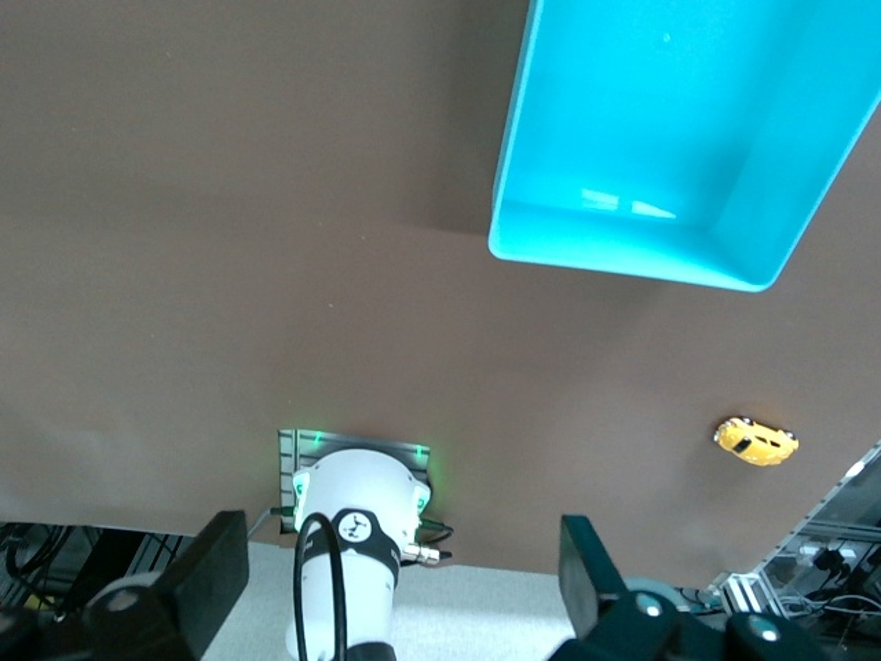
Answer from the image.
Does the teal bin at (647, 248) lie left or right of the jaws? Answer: right
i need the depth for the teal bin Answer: approx. 46.5 centimetres
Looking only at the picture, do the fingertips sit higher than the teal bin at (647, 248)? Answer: no
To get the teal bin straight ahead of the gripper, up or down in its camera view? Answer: up
